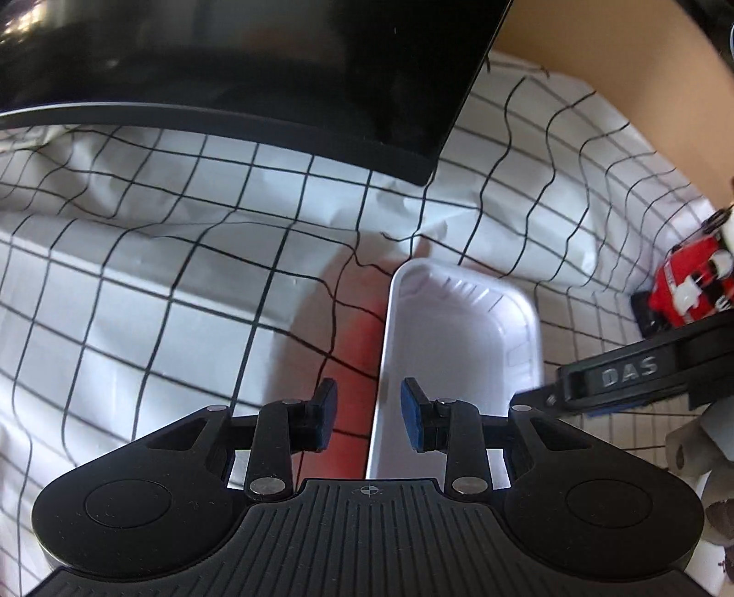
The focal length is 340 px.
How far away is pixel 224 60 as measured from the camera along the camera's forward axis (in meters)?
0.128

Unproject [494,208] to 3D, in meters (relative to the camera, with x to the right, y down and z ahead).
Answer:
(0.105, -0.079, 0.262)

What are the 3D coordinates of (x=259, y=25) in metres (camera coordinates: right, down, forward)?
(-0.050, -0.128, 0.114)

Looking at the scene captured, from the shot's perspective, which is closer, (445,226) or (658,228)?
(445,226)

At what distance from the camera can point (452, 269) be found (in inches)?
9.23

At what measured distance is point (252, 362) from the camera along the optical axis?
0.156m

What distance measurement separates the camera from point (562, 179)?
0.797 feet

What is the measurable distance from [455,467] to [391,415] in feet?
0.476

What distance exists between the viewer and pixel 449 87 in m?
0.135

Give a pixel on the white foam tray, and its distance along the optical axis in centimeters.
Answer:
[459, 349], 24.4 centimeters

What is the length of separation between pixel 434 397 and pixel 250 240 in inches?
6.11

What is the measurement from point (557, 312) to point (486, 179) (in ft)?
0.472

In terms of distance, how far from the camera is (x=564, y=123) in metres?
0.232

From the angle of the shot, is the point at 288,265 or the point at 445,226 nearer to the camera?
the point at 288,265

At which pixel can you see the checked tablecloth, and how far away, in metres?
[161, 276], 0.158 metres

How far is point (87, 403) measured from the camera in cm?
12.8

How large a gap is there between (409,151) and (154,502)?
0.178m

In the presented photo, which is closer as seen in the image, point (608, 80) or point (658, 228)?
point (608, 80)

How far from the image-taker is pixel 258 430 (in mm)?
81
